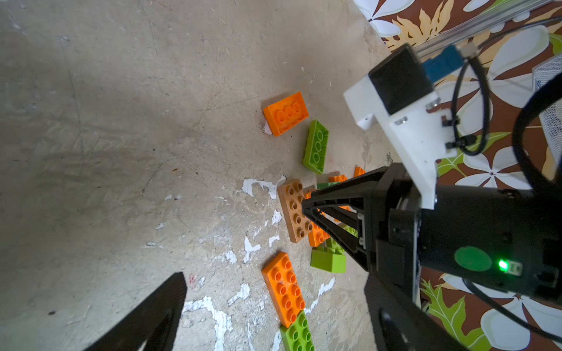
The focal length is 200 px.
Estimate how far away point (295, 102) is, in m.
0.242
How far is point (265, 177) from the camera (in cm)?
21.5
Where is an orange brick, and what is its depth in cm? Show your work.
Pixel: (278, 273)
Edges: (273, 259), (296, 318)
Span in the image = √((296 - 273)² + (318 - 259)²) = 63 px
Physical span ≈ 6.5 cm
Distance from the camera = focal length × physical span / span in the image = 200 × 6.5 / 63 = 20.6 cm
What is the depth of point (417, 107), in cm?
11.8
